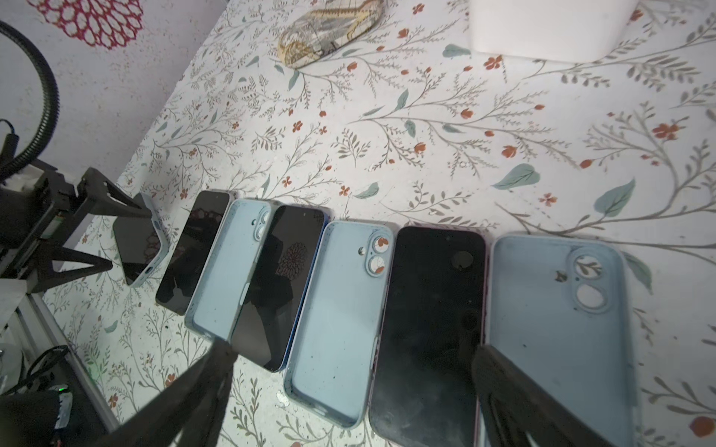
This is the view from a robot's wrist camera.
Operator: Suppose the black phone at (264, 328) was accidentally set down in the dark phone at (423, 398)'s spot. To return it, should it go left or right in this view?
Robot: Left
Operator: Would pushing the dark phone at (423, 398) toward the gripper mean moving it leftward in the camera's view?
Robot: Yes
